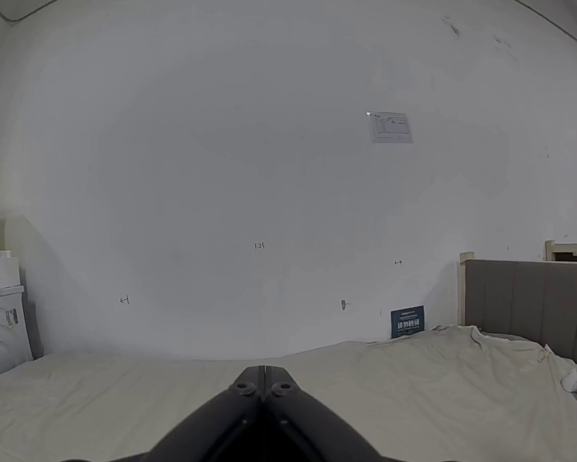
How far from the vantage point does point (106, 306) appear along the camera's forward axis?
1.06m

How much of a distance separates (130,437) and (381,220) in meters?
1.19

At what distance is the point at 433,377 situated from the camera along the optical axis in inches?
26.58

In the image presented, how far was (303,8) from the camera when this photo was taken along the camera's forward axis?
4.122 feet

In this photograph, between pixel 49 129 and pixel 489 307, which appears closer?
pixel 489 307

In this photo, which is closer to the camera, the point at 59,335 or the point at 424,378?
the point at 424,378

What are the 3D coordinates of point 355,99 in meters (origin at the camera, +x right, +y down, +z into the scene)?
(0.328, -0.631, 1.225)

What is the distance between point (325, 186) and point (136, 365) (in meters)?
1.09

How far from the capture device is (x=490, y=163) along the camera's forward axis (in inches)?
49.49

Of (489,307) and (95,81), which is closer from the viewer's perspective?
(489,307)

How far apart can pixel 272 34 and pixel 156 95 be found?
0.68m

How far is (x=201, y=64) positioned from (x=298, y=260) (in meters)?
1.06

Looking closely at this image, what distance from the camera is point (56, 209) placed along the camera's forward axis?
1077mm

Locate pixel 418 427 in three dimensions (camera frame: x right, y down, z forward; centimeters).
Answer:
(30.1, 42.5, 47.2)

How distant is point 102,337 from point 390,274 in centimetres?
137.1

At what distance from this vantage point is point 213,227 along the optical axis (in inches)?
44.53

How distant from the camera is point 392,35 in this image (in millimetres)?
1278

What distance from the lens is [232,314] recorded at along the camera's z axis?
1.11 m

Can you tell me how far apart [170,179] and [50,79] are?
120.0 centimetres

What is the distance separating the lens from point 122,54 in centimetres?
116.2

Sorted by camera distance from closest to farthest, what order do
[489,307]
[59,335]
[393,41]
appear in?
[489,307], [59,335], [393,41]

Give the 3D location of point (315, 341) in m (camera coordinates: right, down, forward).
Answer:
(0.120, 0.471, 1.120)

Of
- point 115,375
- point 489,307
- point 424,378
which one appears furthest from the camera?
point 489,307
